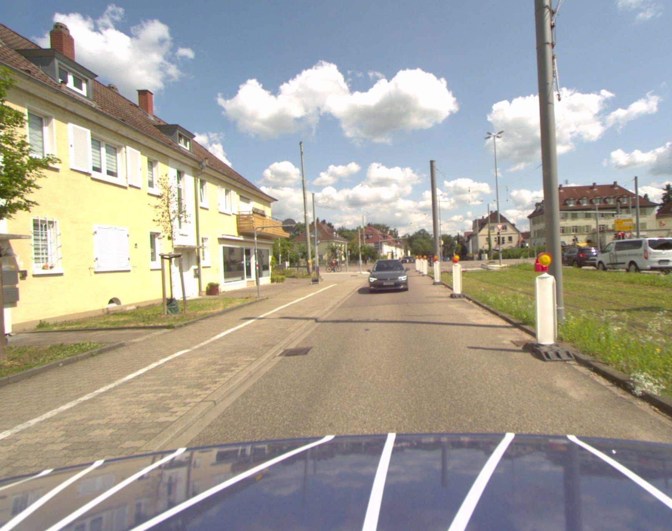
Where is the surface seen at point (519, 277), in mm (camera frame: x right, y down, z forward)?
(11933, 778, 20993)

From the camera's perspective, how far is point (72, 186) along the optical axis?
37.8ft

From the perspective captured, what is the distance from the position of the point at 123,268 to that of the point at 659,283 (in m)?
20.2

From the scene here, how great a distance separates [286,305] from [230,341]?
558 cm

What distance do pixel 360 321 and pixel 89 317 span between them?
27.2 ft

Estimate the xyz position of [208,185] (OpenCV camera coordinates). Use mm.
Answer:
(-6160, -4031, 18853)

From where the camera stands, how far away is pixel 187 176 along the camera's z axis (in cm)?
1711

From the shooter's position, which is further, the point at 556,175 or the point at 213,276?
the point at 213,276

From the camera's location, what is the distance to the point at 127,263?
13.4 m

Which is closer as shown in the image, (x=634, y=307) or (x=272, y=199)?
(x=634, y=307)

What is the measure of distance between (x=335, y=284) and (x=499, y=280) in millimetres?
10381

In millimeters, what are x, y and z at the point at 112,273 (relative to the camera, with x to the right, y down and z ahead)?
(-7057, 247, 12753)

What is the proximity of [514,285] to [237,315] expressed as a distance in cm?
1336

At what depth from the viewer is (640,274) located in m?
16.4

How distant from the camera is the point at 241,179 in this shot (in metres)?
25.5

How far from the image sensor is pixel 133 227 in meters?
13.8

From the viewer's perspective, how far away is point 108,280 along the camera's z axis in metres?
12.7

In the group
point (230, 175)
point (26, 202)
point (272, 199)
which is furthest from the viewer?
point (272, 199)

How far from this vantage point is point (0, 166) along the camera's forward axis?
6257 mm

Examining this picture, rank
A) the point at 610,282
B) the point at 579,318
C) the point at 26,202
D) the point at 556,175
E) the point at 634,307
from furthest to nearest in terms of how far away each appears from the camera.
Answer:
the point at 610,282
the point at 634,307
the point at 579,318
the point at 26,202
the point at 556,175

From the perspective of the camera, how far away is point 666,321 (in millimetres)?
7017

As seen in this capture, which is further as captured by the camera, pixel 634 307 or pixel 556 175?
pixel 634 307

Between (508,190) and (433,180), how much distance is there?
18.9 ft
